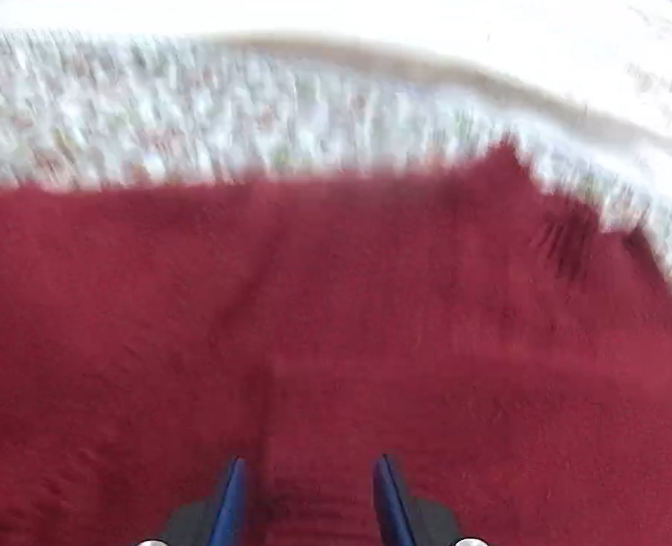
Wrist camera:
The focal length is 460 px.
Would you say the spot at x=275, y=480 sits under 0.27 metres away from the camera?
Yes.
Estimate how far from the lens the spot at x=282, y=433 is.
0.147 metres.
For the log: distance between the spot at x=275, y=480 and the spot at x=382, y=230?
0.115 metres.
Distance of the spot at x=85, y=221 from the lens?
0.177 metres.
